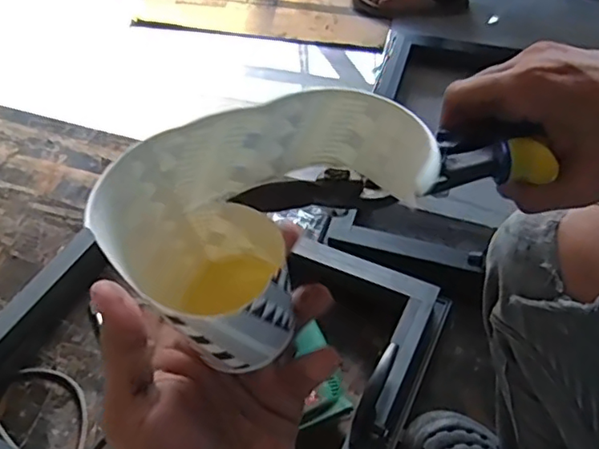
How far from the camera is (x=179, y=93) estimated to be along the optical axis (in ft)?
4.21

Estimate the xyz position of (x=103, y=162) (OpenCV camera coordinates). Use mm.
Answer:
(-373, -118, 1112)

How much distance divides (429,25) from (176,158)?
3.883 ft

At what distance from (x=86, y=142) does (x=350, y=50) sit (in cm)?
58.3

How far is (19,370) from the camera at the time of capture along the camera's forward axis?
34.72 inches

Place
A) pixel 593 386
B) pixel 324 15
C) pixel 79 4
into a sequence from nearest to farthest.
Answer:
pixel 593 386, pixel 324 15, pixel 79 4

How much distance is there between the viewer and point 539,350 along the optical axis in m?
0.46

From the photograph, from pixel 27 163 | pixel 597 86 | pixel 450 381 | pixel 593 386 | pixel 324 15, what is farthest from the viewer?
pixel 324 15

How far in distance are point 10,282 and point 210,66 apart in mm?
619

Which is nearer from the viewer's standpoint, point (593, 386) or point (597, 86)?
point (597, 86)

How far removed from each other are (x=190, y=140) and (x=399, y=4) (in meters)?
1.20

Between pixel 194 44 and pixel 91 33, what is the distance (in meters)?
0.30

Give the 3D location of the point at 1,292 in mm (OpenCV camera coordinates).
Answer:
(-484, 110, 952)

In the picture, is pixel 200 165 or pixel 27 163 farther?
pixel 27 163

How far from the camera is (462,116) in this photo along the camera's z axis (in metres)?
0.32

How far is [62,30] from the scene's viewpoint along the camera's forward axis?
1.46m

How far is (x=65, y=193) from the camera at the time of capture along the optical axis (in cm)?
107.0

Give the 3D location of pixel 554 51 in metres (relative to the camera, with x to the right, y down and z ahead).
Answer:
(0.132, -0.089, 0.304)

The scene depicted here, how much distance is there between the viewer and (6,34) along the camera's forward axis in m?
1.47

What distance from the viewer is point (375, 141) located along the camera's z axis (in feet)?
0.84

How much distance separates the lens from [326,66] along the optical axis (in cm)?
127.1

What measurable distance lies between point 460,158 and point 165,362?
176mm
